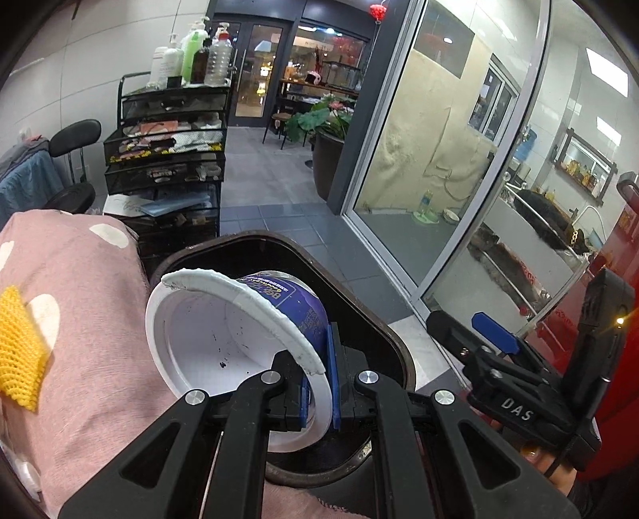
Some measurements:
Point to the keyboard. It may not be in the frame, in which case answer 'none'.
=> none
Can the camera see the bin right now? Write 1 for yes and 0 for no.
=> 1
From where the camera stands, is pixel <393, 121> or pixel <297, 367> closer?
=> Pixel <297, 367>
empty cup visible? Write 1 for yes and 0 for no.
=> 1
